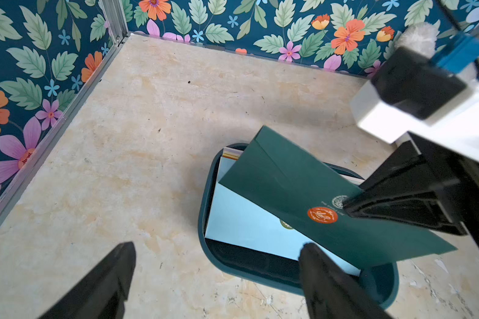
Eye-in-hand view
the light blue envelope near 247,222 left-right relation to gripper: Right.
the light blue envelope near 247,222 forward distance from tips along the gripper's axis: 0.12 metres.
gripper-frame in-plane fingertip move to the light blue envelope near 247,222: Right by 0.03 metres, down by 0.11 metres.
